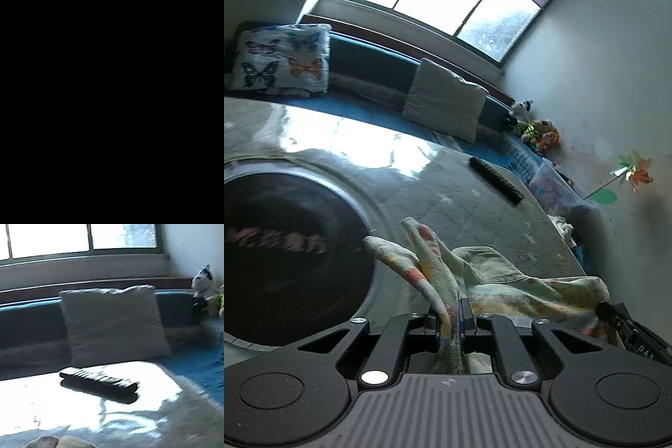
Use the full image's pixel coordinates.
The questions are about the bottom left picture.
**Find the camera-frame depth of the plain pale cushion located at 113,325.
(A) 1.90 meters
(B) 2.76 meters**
A

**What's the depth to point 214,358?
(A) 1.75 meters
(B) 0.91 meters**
A

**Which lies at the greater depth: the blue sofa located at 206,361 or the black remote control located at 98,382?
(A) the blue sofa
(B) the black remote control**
A

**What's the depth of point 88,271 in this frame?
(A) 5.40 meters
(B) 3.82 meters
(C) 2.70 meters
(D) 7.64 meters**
C

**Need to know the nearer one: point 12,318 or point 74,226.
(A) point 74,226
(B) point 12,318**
B

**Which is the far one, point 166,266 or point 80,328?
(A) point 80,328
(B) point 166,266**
B

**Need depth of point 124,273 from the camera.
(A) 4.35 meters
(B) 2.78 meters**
B

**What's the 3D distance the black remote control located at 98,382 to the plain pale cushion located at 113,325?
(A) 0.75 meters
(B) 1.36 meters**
B

